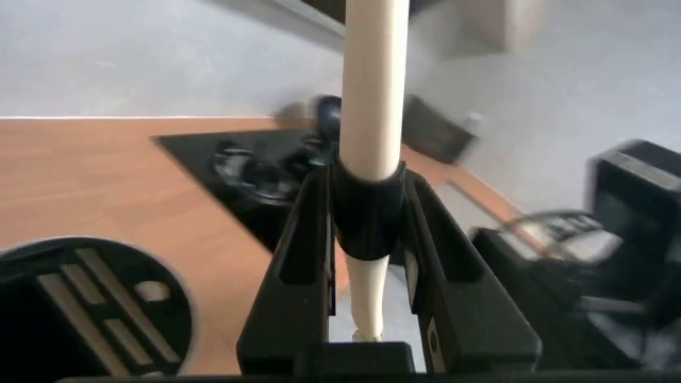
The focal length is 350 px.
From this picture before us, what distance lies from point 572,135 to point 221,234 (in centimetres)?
128.7

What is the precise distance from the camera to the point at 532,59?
50.31 inches

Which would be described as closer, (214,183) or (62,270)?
(62,270)

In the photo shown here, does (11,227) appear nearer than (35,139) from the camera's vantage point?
Yes

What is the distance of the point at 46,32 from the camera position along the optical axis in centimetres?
46.2

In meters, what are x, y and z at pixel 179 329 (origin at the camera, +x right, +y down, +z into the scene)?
(-0.116, 0.097, 0.248)

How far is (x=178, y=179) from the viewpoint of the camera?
603mm

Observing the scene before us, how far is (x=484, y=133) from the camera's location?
1.423m

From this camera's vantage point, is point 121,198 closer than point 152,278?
No

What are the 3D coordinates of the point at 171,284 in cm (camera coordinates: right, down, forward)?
(-13.3, 7.1, 27.2)

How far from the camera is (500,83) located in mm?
1371

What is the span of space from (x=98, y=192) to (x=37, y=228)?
95 millimetres

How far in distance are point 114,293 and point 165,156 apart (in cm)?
45.3

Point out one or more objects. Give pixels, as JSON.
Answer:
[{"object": "black hob", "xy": [245, 177]}]

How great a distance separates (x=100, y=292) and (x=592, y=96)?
4.853 feet

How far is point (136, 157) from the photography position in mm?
601

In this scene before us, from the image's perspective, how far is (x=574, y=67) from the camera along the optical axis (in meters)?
1.206

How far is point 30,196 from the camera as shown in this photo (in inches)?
18.00
